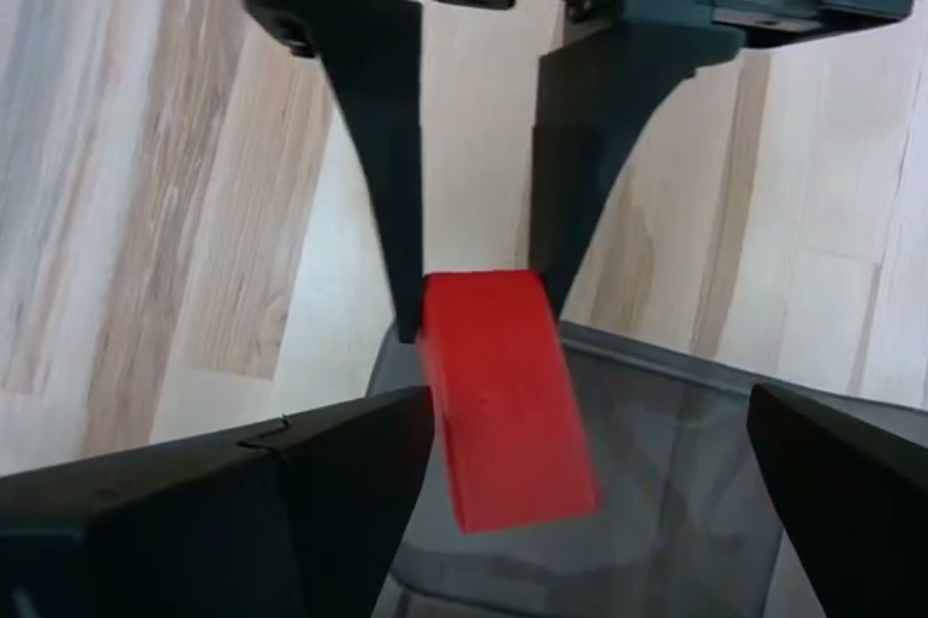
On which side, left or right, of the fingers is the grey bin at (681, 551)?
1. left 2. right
2
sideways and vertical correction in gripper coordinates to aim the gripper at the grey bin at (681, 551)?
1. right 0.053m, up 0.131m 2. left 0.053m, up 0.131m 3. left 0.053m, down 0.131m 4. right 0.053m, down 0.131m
4
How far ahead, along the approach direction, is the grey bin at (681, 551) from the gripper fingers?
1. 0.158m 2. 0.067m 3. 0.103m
3
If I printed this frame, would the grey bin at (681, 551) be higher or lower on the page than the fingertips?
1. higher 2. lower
2
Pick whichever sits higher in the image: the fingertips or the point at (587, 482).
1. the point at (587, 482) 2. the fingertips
2
